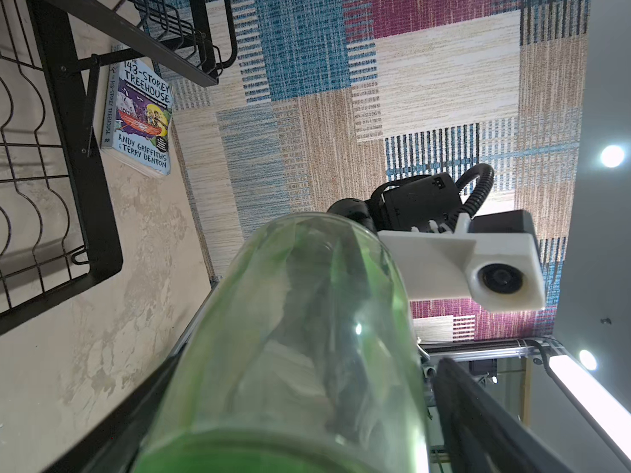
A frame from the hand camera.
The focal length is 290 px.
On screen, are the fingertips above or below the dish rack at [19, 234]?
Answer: below
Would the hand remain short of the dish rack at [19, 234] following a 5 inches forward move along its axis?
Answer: yes
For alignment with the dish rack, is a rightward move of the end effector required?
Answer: no
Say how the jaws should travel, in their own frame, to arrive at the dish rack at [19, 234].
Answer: left by 13.1 inches, down by 3.2 inches, forward by 8.5 inches
